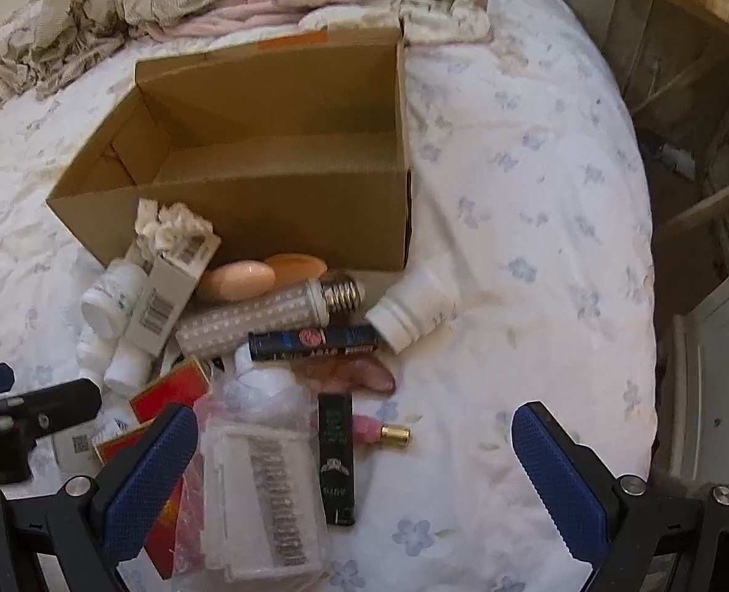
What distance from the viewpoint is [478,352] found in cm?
19.0

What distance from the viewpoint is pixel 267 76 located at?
9.56 inches

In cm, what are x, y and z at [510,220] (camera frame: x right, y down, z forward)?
(9.5, -4.9, 23.0)

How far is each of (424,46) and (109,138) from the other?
12.55 inches

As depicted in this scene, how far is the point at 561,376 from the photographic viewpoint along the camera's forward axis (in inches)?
7.21

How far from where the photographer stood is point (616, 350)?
18.8 cm

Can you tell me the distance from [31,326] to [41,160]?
284mm

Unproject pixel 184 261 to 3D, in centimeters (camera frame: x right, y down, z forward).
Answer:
(-8.5, -1.6, 16.6)

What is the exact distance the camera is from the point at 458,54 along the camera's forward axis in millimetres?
329

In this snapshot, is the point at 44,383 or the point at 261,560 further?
the point at 44,383

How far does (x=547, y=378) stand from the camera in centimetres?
18.3

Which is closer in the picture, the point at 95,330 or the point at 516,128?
the point at 95,330

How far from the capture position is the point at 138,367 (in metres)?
0.18

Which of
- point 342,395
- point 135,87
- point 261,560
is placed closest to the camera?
point 261,560

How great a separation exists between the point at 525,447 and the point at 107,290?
204 mm

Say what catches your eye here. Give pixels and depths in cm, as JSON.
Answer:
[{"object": "cardboard box", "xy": [251, 204], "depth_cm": 17.3}, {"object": "white bedsheet", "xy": [523, 266], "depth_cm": 21.3}]

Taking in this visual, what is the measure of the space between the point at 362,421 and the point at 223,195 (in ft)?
0.41

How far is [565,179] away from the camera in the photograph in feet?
0.80
